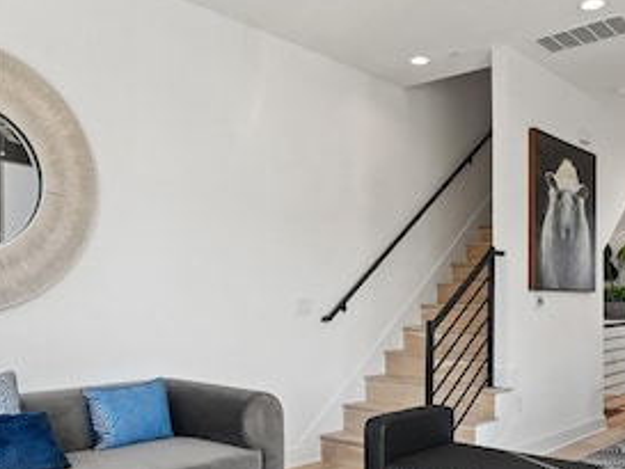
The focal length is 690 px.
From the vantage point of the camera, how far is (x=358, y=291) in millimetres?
5533

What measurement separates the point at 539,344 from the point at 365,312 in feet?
4.59

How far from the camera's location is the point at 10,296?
357 cm

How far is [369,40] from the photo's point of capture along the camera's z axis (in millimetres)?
4999

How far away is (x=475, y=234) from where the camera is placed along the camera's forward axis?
689cm

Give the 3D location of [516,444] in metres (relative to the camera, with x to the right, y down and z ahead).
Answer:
(1.50, 1.55, 4.87)

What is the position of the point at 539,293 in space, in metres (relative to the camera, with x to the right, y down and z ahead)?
(1.78, 0.47, 5.27)

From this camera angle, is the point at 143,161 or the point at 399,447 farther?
the point at 143,161

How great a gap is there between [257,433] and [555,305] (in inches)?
123

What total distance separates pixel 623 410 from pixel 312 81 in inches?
188

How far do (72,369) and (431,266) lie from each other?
3.50 meters

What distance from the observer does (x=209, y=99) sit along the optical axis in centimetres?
459

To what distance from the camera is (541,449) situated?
5132 millimetres

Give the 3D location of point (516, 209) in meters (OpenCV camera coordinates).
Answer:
(1.54, -0.18, 5.14)

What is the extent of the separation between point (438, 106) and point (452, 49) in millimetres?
1350

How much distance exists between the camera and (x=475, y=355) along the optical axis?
5541 millimetres

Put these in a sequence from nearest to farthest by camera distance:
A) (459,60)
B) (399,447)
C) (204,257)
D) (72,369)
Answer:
(399,447) < (72,369) < (204,257) < (459,60)

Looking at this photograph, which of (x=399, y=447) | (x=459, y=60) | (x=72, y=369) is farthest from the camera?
(x=459, y=60)

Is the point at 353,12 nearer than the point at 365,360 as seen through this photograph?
Yes

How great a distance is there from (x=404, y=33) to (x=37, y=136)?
249 centimetres

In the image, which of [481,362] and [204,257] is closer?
[204,257]

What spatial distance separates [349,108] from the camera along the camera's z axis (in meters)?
5.57

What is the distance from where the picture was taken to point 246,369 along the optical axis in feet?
15.3
